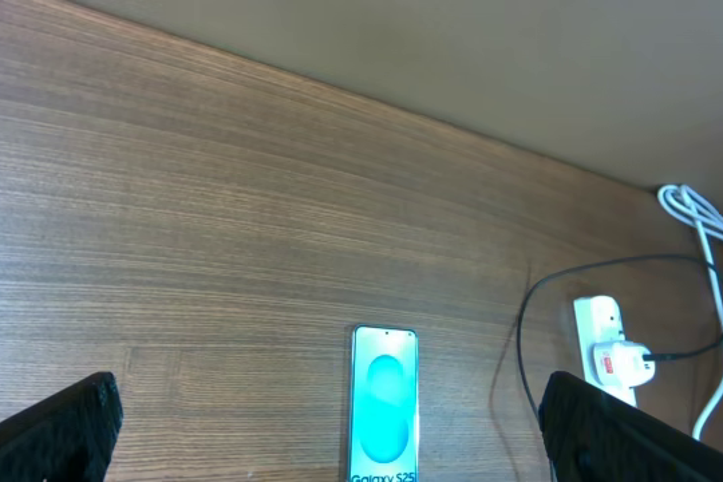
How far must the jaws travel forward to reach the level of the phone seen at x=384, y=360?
247mm

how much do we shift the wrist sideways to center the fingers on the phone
48mm to the right

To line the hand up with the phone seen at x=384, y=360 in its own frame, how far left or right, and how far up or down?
48mm to the right, 208mm down

